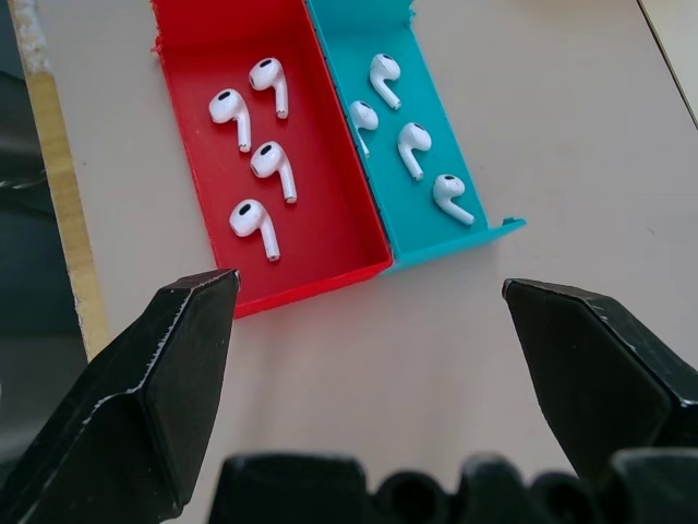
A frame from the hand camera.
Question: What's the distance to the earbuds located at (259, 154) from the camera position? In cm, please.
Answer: 21.3

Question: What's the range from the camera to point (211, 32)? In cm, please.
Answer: 22.1

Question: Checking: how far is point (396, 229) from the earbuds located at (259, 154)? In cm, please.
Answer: 8.2

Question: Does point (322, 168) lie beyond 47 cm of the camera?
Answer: No

